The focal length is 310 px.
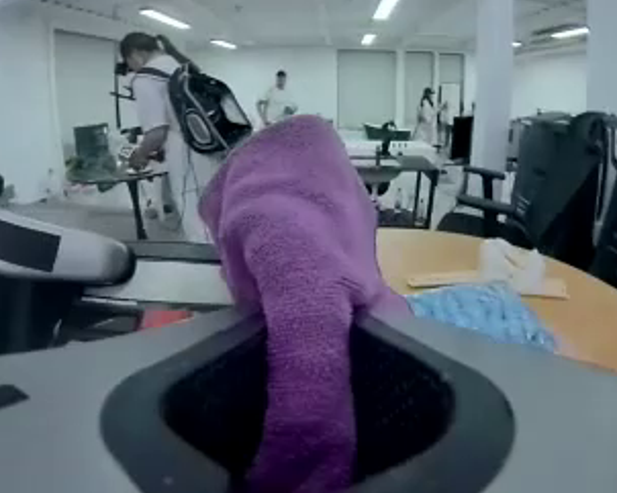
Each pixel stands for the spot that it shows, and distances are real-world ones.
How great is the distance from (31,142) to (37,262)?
4.92 m

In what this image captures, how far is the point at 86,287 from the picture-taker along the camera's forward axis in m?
0.15

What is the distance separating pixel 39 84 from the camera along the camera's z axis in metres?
3.05

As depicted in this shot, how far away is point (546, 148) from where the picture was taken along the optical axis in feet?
4.86

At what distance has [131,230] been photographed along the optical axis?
2747 mm

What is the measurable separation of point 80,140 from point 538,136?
17.697 feet

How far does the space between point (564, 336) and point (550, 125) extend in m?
1.60

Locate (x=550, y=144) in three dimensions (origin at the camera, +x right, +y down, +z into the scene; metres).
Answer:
(1.418, -0.506, 1.436)

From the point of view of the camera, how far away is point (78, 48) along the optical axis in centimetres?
353.4

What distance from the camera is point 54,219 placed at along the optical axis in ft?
9.39

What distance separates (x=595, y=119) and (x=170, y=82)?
182.8cm

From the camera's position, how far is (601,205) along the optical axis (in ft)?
4.75

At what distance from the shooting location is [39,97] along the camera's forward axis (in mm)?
3129

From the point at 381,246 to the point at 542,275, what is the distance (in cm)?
39.6

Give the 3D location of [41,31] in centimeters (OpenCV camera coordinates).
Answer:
(-374.3, -259.7, 272.0)

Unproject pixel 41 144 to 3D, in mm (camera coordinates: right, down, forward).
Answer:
(-3783, -1169, 3397)

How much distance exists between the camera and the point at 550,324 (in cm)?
50.8
